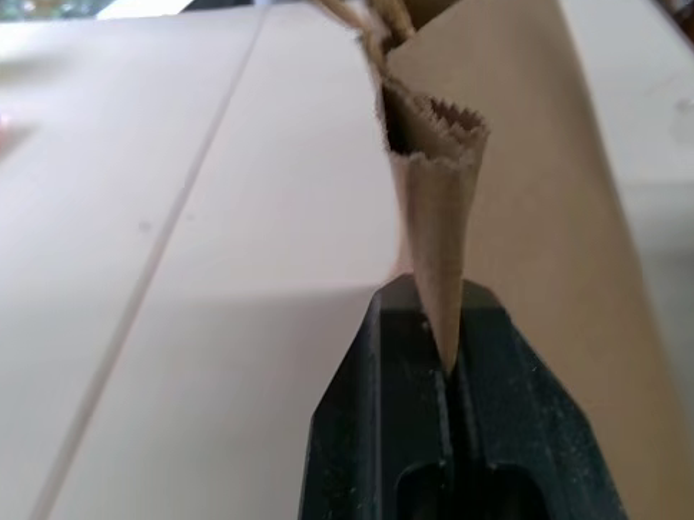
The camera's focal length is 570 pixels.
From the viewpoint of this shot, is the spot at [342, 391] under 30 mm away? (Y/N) N
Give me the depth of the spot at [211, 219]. 340 mm
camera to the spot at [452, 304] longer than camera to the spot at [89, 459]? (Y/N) N
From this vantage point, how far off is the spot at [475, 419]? 60 mm
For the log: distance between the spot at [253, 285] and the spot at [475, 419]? 249 mm
